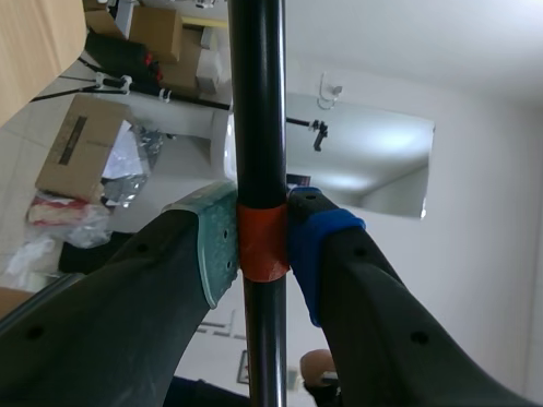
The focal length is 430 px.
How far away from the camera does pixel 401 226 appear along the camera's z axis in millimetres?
2498

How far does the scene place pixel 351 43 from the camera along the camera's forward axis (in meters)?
2.244

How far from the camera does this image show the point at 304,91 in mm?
2557

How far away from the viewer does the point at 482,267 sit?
2447mm

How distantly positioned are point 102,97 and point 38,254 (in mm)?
769

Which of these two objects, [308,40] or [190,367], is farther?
[190,367]

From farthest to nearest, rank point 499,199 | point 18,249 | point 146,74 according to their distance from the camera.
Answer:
point 499,199 → point 146,74 → point 18,249

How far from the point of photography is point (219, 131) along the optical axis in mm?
2111

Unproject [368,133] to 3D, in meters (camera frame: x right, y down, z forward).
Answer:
(0.588, -0.424, 2.541)

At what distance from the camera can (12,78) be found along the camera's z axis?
0.445 m

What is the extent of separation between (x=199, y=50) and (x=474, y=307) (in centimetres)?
214.5

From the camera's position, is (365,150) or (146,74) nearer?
(146,74)

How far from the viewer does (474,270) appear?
96.43 inches

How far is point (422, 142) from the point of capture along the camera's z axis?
2.523m

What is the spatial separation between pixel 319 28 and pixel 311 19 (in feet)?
0.302

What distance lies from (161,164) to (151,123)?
10.62 inches

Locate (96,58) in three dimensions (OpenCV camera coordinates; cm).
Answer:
(-82.4, -68.8, 204.9)

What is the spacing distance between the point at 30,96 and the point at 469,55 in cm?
213.3

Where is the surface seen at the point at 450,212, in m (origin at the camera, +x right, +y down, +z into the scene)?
(1.069, 0.052, 2.481)

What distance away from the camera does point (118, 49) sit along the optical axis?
2.023m

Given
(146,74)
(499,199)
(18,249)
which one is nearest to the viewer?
(18,249)

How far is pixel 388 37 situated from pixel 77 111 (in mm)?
1535
